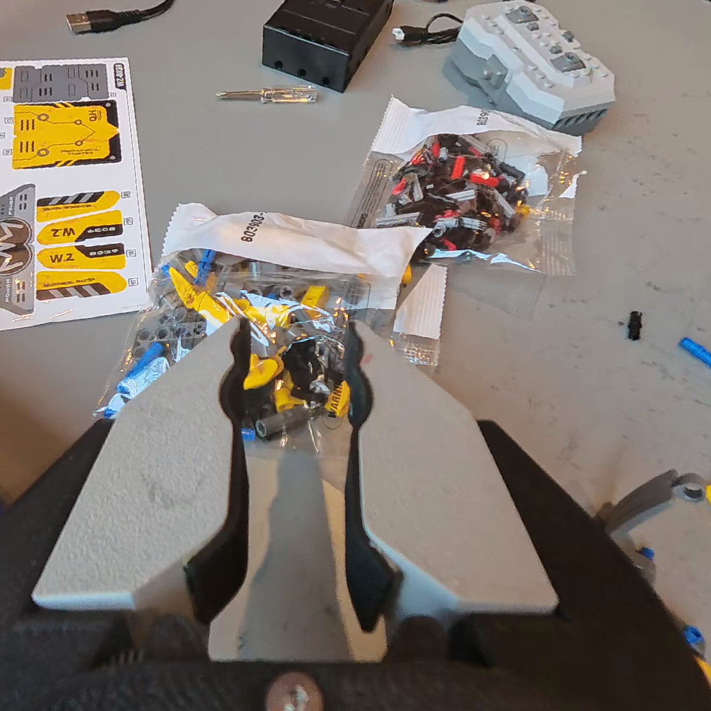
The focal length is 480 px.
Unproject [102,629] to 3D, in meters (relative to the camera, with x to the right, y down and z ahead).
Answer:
(-0.032, 0.034, 0.055)

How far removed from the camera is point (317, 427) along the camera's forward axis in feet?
0.662

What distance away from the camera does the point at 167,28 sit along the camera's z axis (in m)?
0.311

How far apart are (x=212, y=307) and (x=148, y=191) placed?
0.102 m

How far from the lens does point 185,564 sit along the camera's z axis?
64 mm

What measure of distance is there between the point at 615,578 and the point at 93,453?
84 millimetres

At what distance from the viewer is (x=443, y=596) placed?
2.55 inches

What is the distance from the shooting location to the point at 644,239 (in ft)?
0.978

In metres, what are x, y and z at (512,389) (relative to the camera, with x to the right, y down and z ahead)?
(0.070, 0.016, 0.231)

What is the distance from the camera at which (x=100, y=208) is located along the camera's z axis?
232mm

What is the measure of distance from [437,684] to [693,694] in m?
0.030

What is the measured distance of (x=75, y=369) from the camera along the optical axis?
7.50 inches

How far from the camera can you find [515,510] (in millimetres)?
79

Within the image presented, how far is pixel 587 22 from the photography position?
40.9 centimetres

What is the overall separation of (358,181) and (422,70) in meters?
0.121

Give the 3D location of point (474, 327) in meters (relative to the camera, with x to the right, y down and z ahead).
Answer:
(0.055, -0.013, 0.244)
